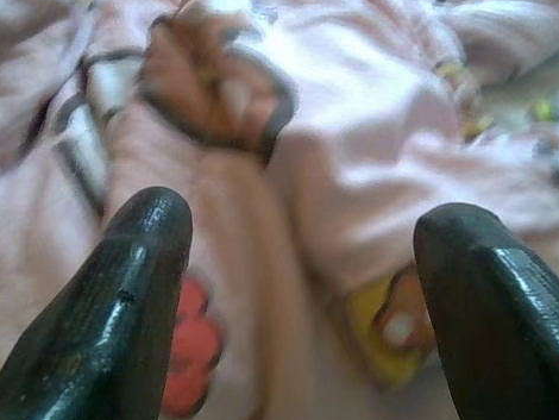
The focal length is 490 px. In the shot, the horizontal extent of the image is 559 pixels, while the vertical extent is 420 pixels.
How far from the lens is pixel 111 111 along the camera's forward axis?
26.5 cm

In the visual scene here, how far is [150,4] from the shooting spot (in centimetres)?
37.7

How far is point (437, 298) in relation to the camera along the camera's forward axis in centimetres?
9.5

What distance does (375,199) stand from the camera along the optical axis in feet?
0.66

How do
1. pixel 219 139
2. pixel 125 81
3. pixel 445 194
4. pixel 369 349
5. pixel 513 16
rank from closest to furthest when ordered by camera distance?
pixel 369 349 → pixel 445 194 → pixel 219 139 → pixel 125 81 → pixel 513 16

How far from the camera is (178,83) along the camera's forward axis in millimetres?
257

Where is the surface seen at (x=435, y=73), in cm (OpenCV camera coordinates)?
(10.8, -9.5, 33.2)

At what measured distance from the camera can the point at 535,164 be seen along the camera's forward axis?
23.9cm

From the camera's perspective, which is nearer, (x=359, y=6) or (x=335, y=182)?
(x=335, y=182)

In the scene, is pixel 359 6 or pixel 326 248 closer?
pixel 326 248

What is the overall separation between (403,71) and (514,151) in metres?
0.08

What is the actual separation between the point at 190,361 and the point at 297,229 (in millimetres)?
69

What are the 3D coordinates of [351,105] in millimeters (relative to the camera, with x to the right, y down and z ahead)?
(36, -52, 239)

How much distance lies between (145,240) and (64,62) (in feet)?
0.83

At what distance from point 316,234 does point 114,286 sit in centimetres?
14.0

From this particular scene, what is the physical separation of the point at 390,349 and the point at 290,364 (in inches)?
1.60

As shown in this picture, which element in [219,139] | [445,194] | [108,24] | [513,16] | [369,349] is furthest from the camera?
[513,16]

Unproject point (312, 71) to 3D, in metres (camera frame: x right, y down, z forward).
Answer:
(0.018, -0.076, 0.265)

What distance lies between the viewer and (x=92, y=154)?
0.776 ft

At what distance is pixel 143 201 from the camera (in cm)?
9.6

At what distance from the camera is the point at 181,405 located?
177mm

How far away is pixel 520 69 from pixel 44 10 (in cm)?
37.8
